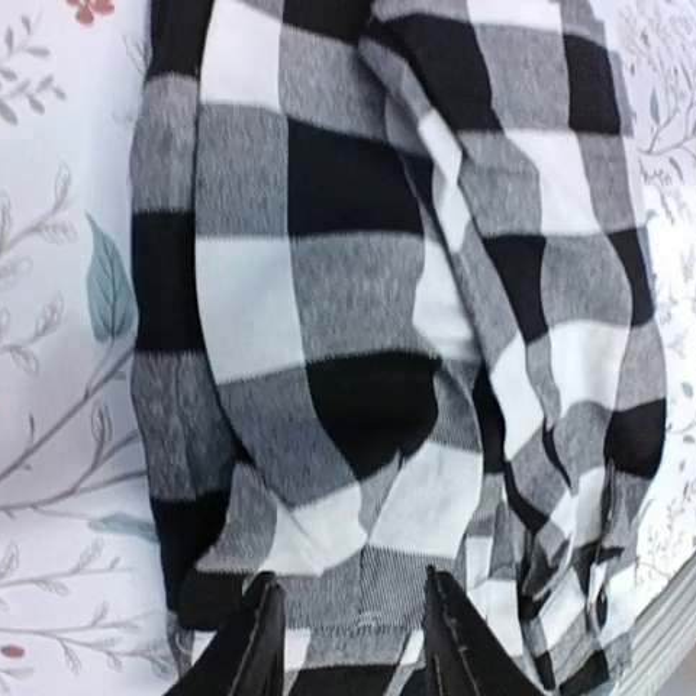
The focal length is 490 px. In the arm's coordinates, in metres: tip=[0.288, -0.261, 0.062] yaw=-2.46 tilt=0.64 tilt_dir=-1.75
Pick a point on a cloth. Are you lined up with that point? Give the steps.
Cloth: pixel (398, 373)
Spot straight below the gripper: (303, 544)
Offset right in the picture: about 0.033 m
Offset up in the picture: about 0.041 m
Picture right, in the arm's axes = (cos(yaw), sin(yaw)) = (cos(-2.46), sin(-2.46)) = (-0.777, -0.630)
Picture up, in the arm's axes = (-sin(yaw), cos(yaw)) = (0.630, -0.777)
Move = offset right * picture right + offset up * picture up = 0.033 * (-0.777, -0.630) + 0.041 * (0.630, -0.777) = (0.000, -0.053) m
Goal = tip + move = (0.288, -0.261) + (0.000, -0.053) = (0.288, -0.314) m
Length of the move = sqrt(0.000^2 + (-0.053)^2) = 0.053 m
Lined up (within 0.02 m)? 0.053 >= 0.02, so no
